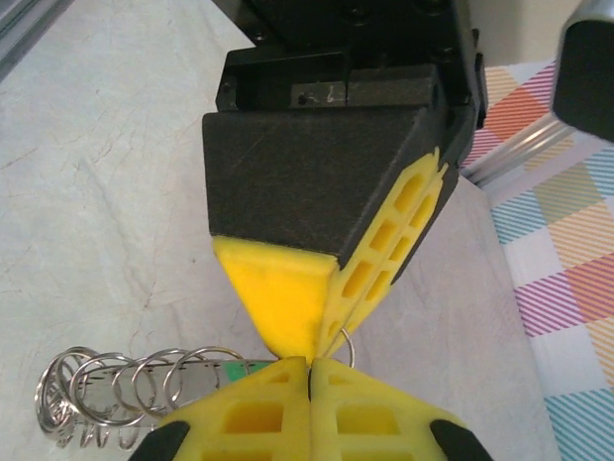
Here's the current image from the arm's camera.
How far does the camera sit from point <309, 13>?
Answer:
Approx. 8.2 cm.
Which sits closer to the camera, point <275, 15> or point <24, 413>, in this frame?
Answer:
Point <275, 15>.
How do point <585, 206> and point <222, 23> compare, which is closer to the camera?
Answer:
Point <222, 23>.
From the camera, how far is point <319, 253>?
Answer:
Approx. 8.1 cm.
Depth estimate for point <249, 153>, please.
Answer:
Approx. 9.3 cm.
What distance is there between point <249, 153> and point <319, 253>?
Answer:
Approx. 3.1 cm.
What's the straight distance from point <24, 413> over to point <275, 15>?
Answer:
Approx. 24.1 cm.
